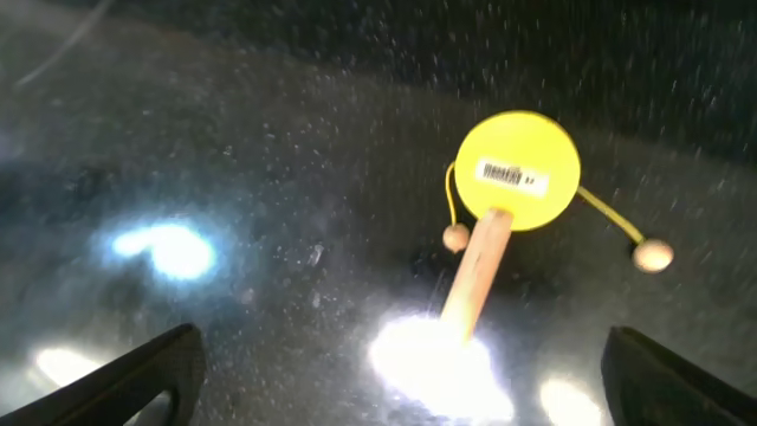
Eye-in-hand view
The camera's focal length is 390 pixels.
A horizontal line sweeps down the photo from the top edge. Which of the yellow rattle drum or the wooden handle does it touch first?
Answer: the yellow rattle drum
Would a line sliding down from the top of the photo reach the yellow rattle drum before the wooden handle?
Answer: yes
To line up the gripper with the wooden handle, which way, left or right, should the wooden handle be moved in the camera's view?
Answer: left
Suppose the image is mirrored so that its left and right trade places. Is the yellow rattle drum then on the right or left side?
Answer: left
